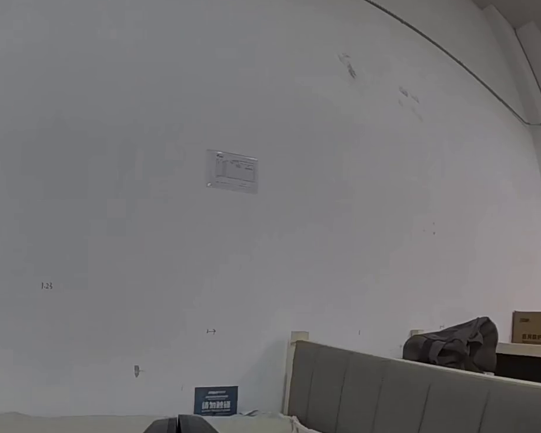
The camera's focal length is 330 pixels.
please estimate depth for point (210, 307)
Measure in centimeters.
Approximately 119.0 cm.

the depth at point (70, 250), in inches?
Approximately 39.2 in.

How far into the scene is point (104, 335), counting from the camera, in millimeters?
Approximately 983 mm.

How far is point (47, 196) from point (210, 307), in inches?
Approximately 28.6 in.

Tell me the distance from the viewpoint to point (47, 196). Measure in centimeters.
Approximately 99.4 cm.

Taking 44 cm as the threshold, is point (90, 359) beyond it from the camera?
Yep.

